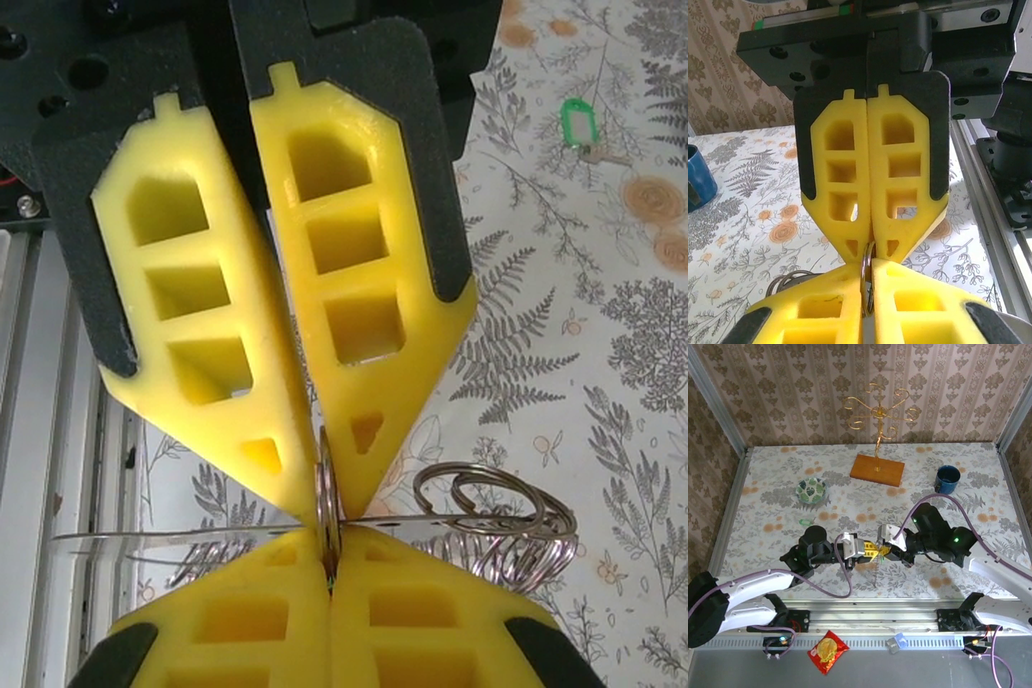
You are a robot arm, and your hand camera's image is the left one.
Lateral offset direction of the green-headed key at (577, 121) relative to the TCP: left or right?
right

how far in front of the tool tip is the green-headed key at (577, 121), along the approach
approx. 13.7 in

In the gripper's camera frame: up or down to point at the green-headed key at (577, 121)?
up

